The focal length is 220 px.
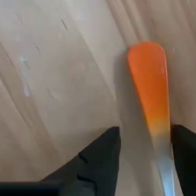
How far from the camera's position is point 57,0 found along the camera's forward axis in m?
0.10

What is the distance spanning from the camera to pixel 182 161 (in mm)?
83

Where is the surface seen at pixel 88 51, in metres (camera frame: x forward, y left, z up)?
(0.099, 0.004, 0.021)

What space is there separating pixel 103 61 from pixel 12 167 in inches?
2.59

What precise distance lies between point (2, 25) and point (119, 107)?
0.06 m

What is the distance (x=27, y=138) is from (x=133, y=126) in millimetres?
50

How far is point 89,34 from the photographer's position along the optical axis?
0.323 ft

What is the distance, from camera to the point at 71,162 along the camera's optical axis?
6.9 cm

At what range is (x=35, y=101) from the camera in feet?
0.34

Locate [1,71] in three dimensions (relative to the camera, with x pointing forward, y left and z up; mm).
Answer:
(102, 42, 12)

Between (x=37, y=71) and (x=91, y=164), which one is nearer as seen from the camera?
(x=91, y=164)

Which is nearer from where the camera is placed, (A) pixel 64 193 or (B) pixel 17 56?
(A) pixel 64 193

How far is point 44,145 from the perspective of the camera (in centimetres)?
10.6

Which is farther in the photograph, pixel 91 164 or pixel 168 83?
pixel 168 83

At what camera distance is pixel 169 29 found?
9.7 cm

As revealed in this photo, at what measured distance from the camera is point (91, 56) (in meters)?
0.10
